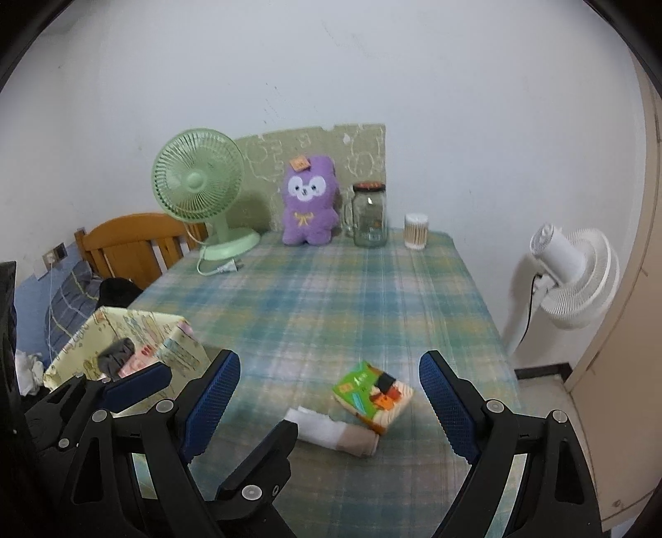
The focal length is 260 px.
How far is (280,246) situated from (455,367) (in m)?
0.484

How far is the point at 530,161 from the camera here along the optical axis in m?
0.467

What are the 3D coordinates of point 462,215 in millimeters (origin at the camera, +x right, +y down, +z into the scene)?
(357, -185, 599)

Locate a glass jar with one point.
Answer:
(368, 215)

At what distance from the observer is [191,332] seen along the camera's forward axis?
0.248 m

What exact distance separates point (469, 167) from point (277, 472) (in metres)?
0.694

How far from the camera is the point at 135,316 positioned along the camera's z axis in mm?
256

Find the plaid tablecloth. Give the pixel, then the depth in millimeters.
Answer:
[331,298], 420 millimeters

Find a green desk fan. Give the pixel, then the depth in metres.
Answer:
(199, 186), 0.452 metres

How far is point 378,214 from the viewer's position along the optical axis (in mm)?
531

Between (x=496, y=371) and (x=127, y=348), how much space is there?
0.449 meters

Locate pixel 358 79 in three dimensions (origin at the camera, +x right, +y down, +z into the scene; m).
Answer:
(0.070, -0.489, 0.459)

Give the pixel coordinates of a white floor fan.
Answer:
(575, 273)

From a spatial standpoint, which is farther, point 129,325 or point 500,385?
point 129,325

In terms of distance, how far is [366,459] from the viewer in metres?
0.197

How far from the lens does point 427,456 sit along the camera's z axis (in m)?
0.190

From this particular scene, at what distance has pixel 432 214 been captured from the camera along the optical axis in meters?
0.616

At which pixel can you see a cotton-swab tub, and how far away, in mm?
(416, 232), 528 mm

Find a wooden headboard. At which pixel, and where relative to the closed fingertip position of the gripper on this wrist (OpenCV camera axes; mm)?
(133, 244), offset (-795, -199, 674)

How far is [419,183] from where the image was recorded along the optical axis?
579mm

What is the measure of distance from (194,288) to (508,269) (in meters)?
0.857

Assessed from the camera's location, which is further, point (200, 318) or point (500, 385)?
point (200, 318)

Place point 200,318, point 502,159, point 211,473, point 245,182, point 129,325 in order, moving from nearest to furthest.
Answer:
1. point 211,473
2. point 129,325
3. point 200,318
4. point 502,159
5. point 245,182
